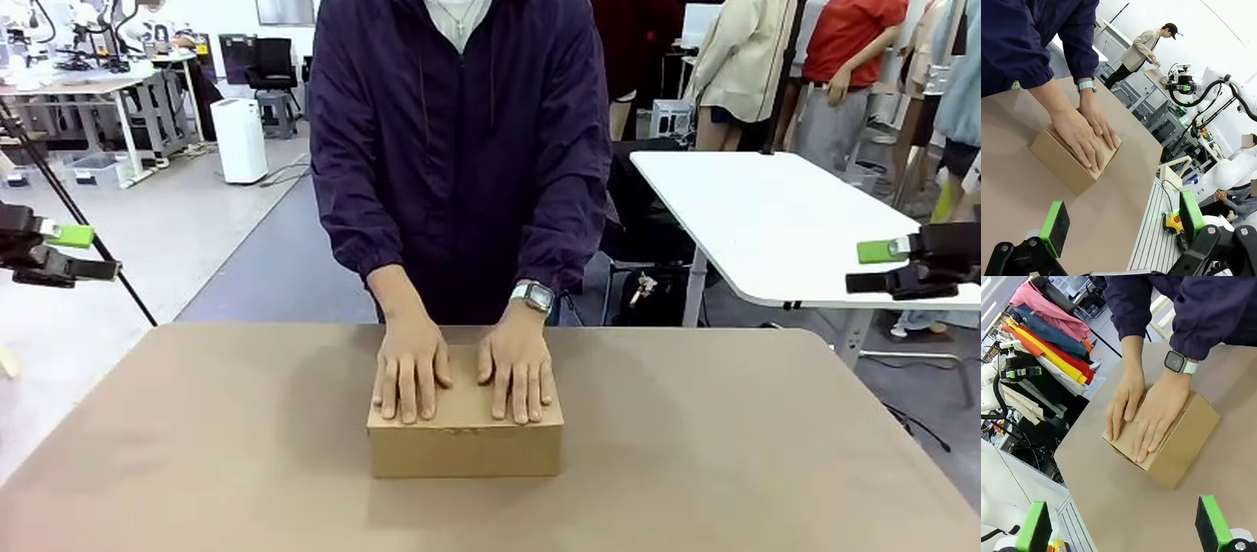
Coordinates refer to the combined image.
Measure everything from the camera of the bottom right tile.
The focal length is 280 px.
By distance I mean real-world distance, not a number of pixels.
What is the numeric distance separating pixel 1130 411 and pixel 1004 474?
167.1 cm

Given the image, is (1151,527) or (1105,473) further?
(1105,473)

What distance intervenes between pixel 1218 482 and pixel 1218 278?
0.349m

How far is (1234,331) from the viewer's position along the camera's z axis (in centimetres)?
65.8

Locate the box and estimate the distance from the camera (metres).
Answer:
[1180,453], 0.521 metres

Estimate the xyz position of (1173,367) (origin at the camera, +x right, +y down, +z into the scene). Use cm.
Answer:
(9.8, -8.4, 49.4)

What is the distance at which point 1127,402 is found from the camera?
2.081 feet

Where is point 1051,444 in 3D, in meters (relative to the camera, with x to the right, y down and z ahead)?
(-0.601, 0.269, 2.440)

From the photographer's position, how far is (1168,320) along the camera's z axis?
2.988 m

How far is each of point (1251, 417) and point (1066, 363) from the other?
1.685m

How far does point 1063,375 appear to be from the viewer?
2018 millimetres

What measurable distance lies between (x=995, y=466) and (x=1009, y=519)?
117.0cm

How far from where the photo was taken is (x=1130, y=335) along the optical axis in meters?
0.704

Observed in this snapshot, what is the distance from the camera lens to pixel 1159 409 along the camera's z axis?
1.687ft

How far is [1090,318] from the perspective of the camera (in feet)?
21.950

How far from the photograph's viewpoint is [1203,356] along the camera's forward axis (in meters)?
0.463

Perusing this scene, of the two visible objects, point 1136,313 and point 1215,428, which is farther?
point 1136,313

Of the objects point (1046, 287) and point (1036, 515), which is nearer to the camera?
point (1036, 515)
